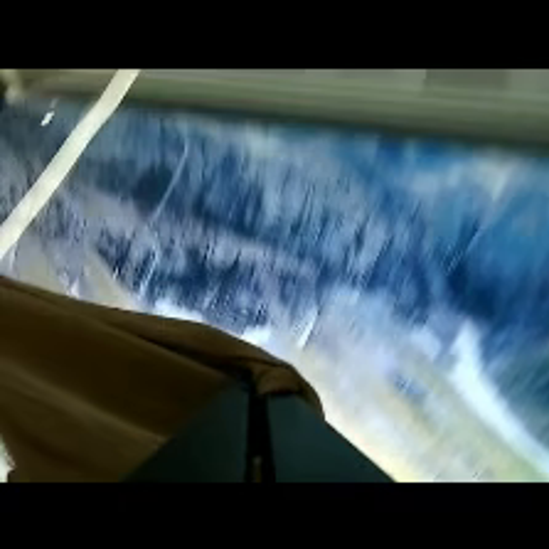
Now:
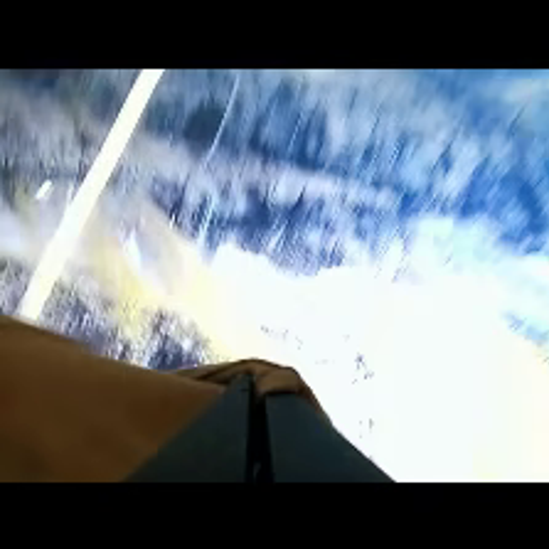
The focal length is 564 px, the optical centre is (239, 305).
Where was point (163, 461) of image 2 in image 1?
on the gripper
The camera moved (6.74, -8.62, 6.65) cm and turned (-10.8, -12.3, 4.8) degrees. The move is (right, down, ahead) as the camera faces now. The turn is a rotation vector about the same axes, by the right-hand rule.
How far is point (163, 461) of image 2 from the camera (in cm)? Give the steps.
Match in image 1: it moves with the camera, so can't triangulate
Depth by eye ≈ 11.1 cm
